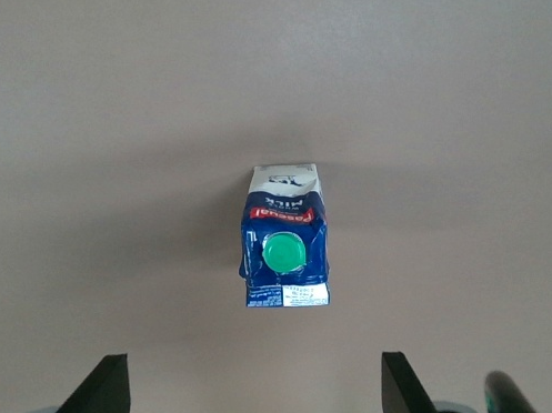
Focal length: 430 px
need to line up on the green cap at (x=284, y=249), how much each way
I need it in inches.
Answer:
Right: 0.5 inches; up: 0.2 inches
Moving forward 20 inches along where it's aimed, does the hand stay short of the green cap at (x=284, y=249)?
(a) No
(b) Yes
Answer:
a
